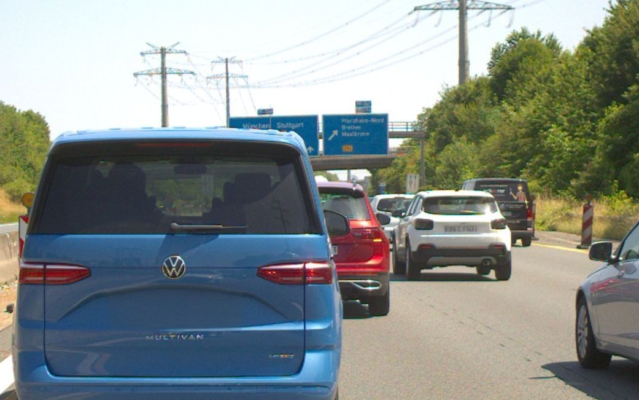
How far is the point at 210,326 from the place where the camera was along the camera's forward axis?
1154cm

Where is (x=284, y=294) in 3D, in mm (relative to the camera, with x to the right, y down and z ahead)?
(-192, 511, 11538)

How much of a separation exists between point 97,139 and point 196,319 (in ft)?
3.88

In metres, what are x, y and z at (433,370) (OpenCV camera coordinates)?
(0.96, 1.43, 17.73)

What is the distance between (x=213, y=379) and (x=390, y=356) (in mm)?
7751

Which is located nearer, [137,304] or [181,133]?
[137,304]

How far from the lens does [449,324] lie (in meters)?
24.3

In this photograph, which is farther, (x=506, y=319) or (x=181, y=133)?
(x=506, y=319)

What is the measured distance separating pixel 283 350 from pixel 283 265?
462 millimetres

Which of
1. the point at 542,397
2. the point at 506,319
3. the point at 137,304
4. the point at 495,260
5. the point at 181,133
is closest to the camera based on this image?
the point at 137,304

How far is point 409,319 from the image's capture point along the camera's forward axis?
2472 cm

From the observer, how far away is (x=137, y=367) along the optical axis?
11491 millimetres

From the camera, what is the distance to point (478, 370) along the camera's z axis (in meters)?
17.7

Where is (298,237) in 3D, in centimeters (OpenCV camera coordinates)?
(-12, 20, 1153)

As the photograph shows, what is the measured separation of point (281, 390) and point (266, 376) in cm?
15

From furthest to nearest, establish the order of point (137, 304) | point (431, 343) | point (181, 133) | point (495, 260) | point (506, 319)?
point (495, 260)
point (506, 319)
point (431, 343)
point (181, 133)
point (137, 304)

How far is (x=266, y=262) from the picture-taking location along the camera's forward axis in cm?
1151

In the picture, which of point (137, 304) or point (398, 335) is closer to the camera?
point (137, 304)

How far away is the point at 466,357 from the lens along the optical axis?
1918cm

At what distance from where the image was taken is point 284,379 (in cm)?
1156

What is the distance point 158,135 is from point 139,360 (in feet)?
4.19

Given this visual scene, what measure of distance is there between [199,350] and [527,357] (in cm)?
796

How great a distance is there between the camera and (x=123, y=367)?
1150 centimetres
